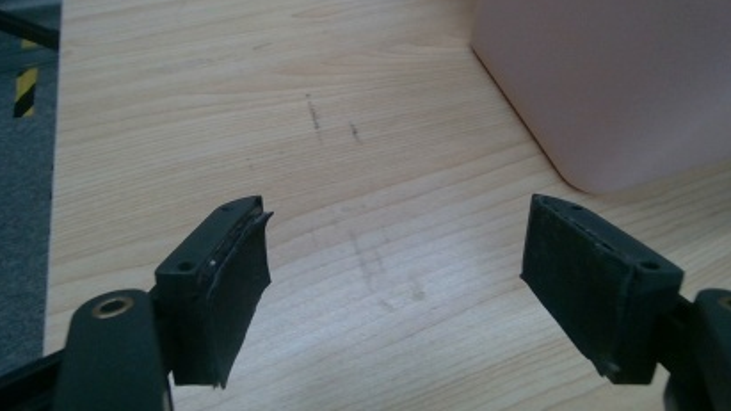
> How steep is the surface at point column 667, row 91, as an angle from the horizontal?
89 degrees
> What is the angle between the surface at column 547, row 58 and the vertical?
3 degrees
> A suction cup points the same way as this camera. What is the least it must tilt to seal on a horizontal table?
28 degrees
